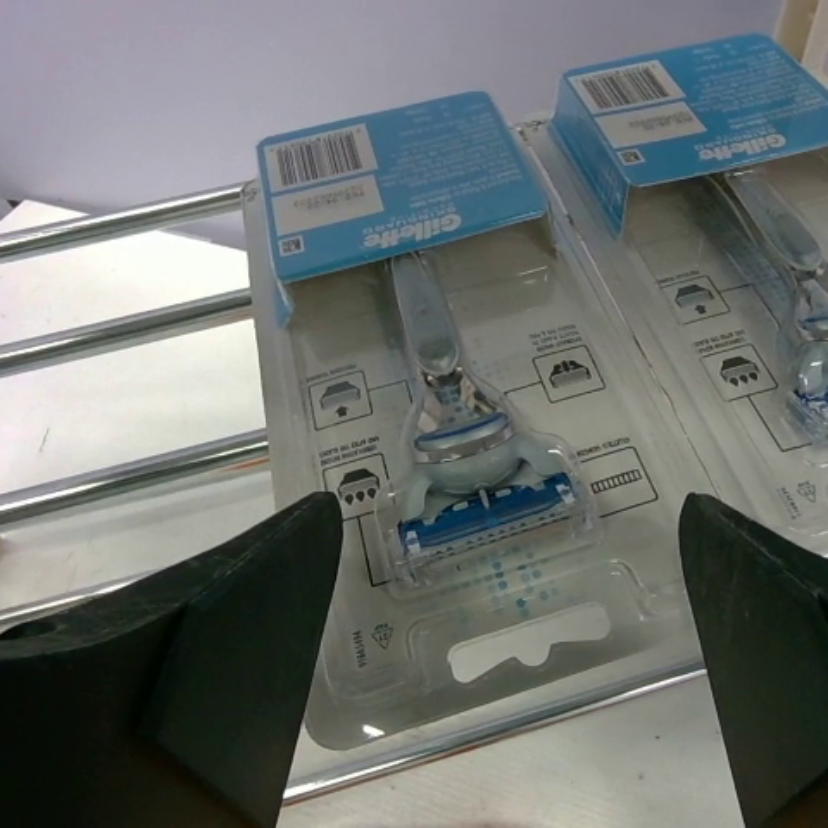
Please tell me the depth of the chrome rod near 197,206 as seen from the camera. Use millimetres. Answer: 240
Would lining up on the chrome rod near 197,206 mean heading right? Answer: Nope
